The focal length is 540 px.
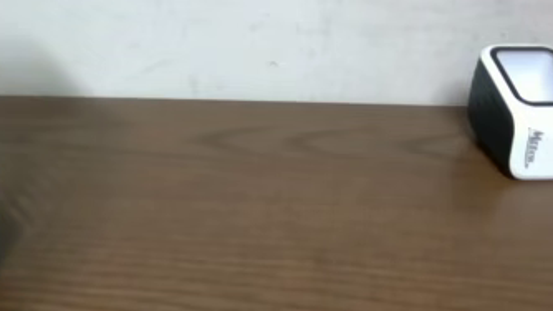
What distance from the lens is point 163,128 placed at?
55.5 centimetres

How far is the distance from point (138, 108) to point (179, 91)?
0.054 m

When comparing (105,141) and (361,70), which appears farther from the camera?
(361,70)

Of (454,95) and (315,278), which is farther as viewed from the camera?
(454,95)

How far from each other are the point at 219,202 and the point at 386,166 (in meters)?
0.164

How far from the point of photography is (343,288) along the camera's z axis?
356 millimetres

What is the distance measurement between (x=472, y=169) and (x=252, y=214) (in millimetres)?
217

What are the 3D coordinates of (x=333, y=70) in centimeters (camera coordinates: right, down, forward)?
(6.3, -9.5, 61.5)

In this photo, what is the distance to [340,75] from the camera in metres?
0.618

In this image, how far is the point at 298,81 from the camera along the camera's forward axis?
620 millimetres

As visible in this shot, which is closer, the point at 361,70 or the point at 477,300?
the point at 477,300

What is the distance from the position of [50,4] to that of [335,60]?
0.314 m

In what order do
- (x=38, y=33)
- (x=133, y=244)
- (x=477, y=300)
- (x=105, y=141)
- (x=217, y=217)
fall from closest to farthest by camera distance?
(x=477, y=300)
(x=133, y=244)
(x=217, y=217)
(x=105, y=141)
(x=38, y=33)

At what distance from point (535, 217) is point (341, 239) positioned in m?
0.164

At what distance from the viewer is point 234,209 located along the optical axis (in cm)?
43.0

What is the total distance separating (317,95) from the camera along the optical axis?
628mm

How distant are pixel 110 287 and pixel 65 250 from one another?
0.180 ft

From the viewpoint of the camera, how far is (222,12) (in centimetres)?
58.2

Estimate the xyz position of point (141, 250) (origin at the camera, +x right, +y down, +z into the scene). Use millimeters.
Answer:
(-98, 69, 380)

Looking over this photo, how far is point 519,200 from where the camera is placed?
1.515ft

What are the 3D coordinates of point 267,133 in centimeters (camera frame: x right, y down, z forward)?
(-1.0, -2.2, 55.3)

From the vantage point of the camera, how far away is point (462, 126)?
588mm

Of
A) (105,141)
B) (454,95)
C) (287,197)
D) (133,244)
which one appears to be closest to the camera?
(133,244)
